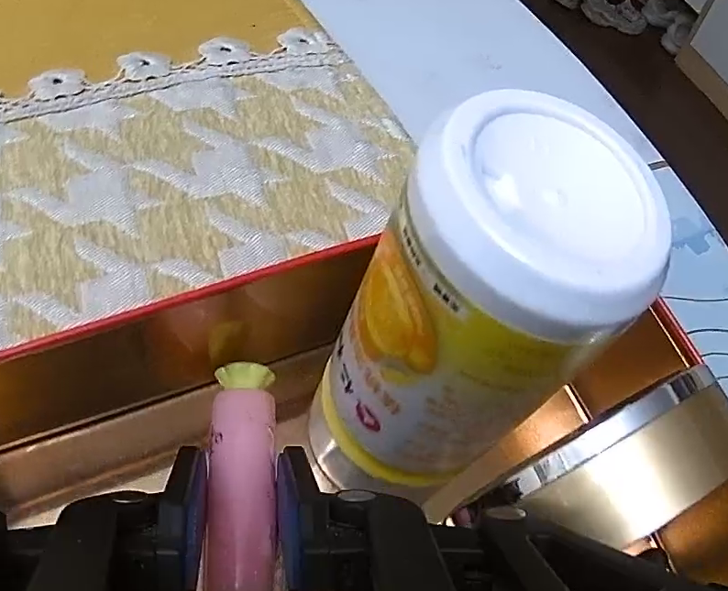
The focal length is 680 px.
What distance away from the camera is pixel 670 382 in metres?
0.130

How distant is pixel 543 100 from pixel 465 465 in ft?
0.246

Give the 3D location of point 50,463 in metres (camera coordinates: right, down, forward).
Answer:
(-0.080, 0.044, 0.161)

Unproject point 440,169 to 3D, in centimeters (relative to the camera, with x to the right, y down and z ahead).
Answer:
(1.2, -1.8, 10.0)

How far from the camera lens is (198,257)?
0.712 feet

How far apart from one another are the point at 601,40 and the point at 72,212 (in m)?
1.882

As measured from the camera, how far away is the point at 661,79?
175.2 cm

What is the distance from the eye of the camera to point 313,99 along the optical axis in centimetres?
26.9

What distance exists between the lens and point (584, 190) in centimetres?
10.4

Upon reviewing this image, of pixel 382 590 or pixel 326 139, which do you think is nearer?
pixel 382 590

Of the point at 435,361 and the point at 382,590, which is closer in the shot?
the point at 382,590

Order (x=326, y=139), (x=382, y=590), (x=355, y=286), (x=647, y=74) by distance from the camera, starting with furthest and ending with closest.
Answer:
1. (x=647, y=74)
2. (x=326, y=139)
3. (x=355, y=286)
4. (x=382, y=590)

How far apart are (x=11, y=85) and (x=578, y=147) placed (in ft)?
0.741

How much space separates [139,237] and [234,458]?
3.91 inches

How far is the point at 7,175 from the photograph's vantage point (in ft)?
0.711

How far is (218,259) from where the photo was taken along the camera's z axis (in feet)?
0.718

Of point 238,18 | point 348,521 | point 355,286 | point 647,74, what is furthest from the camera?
point 647,74

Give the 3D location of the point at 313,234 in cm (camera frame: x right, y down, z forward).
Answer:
(-1.7, -2.1, 23.2)

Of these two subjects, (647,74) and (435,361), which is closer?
(435,361)

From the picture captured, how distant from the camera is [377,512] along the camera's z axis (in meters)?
0.100

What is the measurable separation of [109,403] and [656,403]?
128 millimetres

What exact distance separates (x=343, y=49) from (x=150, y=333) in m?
0.194

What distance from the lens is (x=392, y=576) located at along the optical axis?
0.258 feet
